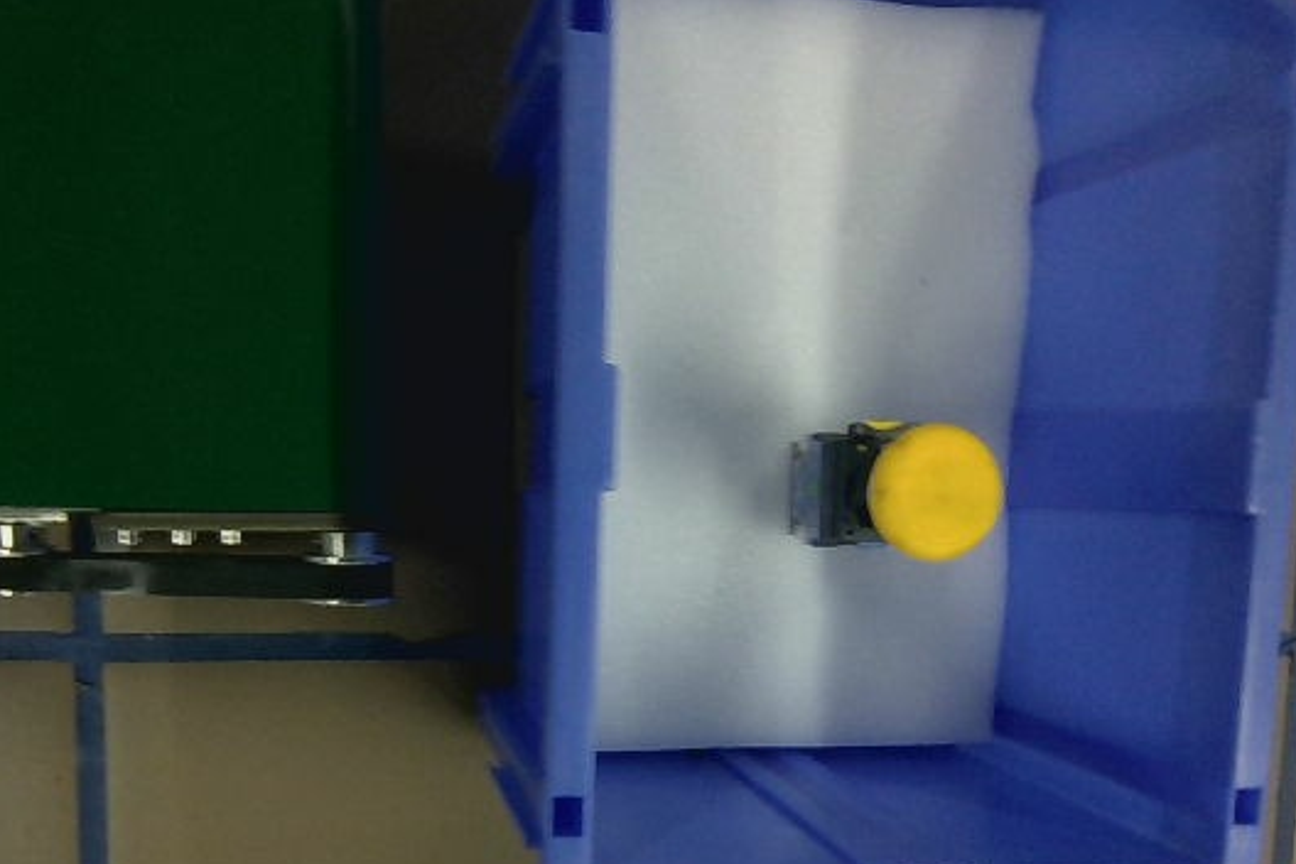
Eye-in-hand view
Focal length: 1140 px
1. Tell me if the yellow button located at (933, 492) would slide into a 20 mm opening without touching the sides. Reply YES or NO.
NO
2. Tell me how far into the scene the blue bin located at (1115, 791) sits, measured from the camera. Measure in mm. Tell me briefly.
Somewhere near 352 mm.
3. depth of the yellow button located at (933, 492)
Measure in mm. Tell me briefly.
Looks like 316 mm.
